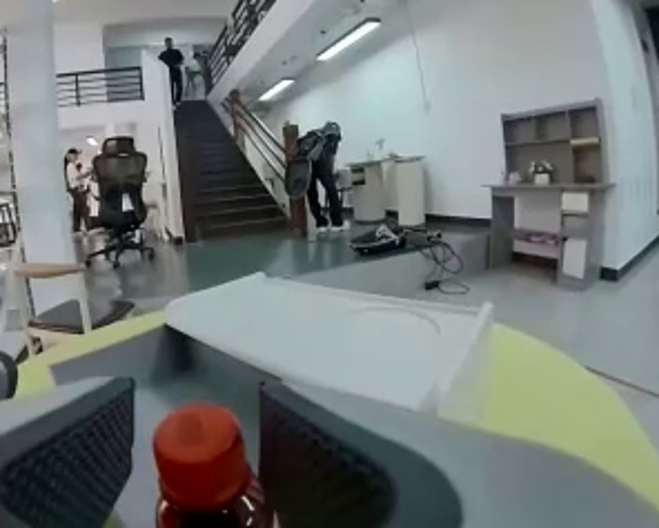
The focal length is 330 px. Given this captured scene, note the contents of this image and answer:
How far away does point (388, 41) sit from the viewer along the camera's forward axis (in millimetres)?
3807

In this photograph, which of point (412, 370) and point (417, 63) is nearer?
point (412, 370)

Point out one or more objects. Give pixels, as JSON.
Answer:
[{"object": "red cap", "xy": [199, 446]}]

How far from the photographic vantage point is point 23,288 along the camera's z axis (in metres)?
1.023

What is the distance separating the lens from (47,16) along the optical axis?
107.3cm

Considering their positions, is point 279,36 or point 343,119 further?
point 343,119

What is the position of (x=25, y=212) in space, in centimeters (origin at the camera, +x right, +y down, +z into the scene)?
(-150.5, -22.8, 121.4)

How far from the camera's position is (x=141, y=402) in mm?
262

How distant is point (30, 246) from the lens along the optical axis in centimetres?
125.6

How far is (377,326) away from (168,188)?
3.768 m

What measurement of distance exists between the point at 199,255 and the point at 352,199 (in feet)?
7.490

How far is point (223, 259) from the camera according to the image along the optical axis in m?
2.700

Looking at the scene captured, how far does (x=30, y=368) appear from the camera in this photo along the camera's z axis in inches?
11.21

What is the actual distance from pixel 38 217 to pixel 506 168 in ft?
11.900

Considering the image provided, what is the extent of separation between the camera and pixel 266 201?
14.157 ft

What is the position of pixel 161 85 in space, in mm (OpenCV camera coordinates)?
(-1743, -1988, 3052)

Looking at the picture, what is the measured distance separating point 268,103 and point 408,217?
10.166 feet

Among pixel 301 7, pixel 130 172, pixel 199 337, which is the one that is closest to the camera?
pixel 199 337
